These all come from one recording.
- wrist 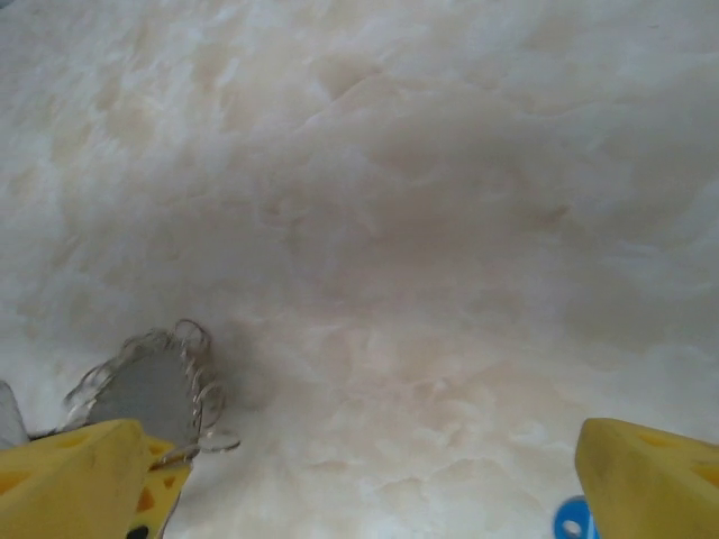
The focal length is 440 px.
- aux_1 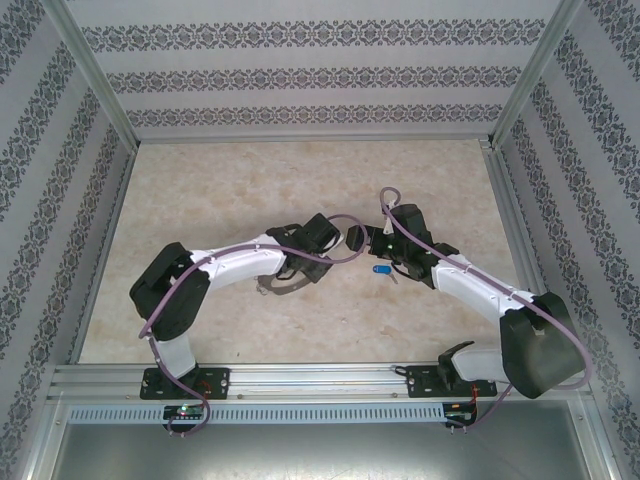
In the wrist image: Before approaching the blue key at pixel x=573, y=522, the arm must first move 3.0 inches to the right and 2.9 inches down.
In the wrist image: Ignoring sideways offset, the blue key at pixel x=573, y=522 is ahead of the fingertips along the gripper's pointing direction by 1.3 inches.
